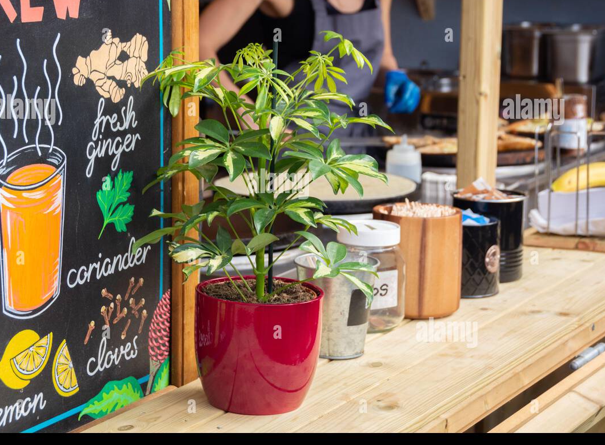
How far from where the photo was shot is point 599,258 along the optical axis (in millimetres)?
2111

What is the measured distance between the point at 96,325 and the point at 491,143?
1.28 m

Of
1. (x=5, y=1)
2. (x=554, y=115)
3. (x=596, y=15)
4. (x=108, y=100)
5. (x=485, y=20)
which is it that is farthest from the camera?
(x=596, y=15)

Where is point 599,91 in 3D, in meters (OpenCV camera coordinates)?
(1.49, -0.66, 4.34)

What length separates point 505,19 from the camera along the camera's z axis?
507 centimetres

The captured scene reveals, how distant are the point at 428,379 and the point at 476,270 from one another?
46cm

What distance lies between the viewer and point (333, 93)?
1162 mm

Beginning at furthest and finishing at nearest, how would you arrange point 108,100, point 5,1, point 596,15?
point 596,15 > point 108,100 > point 5,1

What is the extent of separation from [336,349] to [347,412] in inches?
8.0

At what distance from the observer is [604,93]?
14.6 ft

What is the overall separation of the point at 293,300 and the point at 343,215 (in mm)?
732

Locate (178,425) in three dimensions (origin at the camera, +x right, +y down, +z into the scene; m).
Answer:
(-0.17, 0.27, 1.15)

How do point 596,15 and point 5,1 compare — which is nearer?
point 5,1

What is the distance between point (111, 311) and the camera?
119 cm

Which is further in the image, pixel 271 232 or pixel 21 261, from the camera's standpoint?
pixel 271 232

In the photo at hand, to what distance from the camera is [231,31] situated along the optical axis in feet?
10.5

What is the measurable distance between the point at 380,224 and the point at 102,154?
1.89ft

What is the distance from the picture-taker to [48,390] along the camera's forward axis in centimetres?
110

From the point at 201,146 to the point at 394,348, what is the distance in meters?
0.57

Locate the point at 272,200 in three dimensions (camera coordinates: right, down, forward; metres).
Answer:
(-0.04, -0.03, 1.11)

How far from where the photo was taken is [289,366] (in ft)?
3.77

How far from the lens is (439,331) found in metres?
1.57
